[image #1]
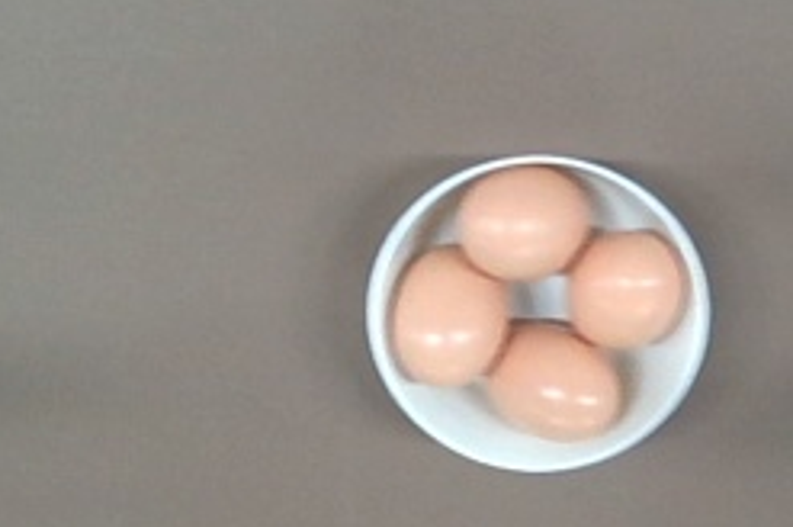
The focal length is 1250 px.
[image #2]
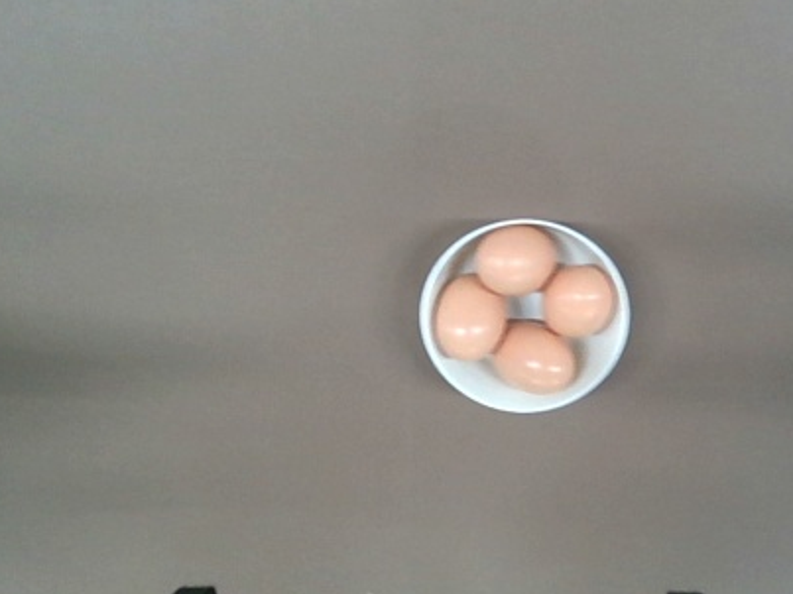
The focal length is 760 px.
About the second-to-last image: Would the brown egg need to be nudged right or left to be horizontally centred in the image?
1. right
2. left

2

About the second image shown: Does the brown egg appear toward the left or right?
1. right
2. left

1

